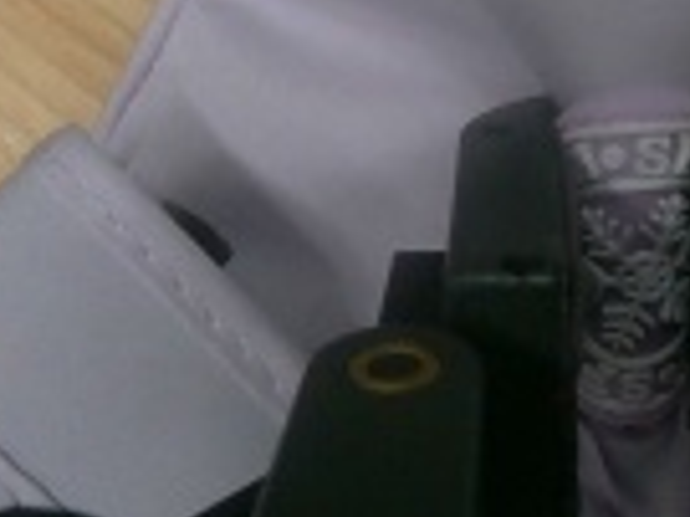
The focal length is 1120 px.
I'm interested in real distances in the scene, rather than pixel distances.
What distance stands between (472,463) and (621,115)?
5.5 centimetres

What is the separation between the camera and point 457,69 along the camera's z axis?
0.373 feet

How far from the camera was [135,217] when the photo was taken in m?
0.103

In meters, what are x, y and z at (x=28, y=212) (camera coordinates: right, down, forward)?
(-0.028, -0.004, 0.104)

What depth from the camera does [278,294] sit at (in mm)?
137

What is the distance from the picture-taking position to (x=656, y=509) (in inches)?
3.98

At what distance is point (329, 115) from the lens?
0.120 meters

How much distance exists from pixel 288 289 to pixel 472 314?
0.202 ft

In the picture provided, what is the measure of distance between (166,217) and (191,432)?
19 mm

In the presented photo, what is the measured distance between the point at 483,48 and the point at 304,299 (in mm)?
40

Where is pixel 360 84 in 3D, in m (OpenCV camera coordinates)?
(0.002, -0.018, 0.117)

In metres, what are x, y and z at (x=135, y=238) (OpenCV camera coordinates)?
(-0.018, -0.002, 0.103)

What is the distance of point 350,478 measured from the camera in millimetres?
62

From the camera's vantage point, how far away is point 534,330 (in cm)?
7.6

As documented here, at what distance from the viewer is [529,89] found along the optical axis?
0.114 m

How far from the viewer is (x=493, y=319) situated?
76 millimetres
